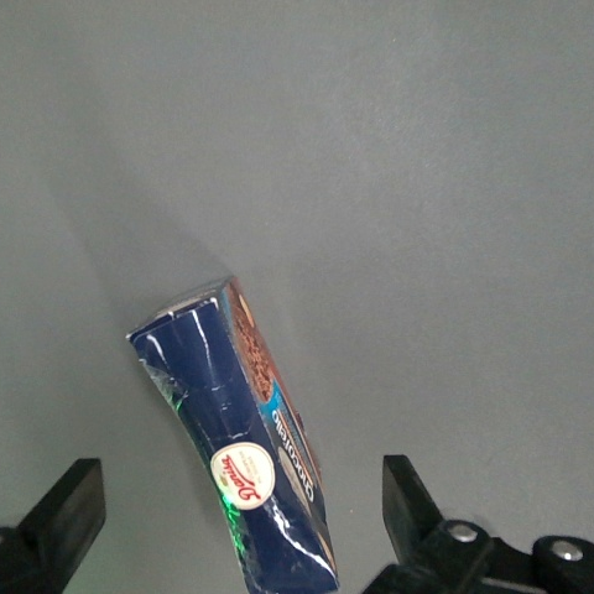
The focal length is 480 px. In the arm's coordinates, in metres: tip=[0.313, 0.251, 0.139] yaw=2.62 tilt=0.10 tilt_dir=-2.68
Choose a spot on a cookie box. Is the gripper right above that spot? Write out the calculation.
Cookie box: at (241, 441)
Going straight down, the gripper lands at: (240, 420)
Gap right in the image ≈ 0.001 m
Gap up in the image ≈ -0.009 m
Image right, in the arm's axes = (cos(yaw), sin(yaw)) = (cos(2.62), sin(2.62)) = (-0.867, 0.498)
Image up, in the arm's axes = (-sin(yaw), cos(yaw)) = (-0.498, -0.867)
Move = gap right × image right + gap up × image up = 0.001 × (-0.867, 0.498) + (-0.009) × (-0.498, -0.867) = (0.004, 0.008) m
New position = tip + move = (0.313, 0.251) + (0.004, 0.008) = (0.317, 0.259) m
Length of the move = √(0.004² + 0.008²) = 0.009 m
Lined up (within 0.02 m)? 0.009 < 0.02, so yes
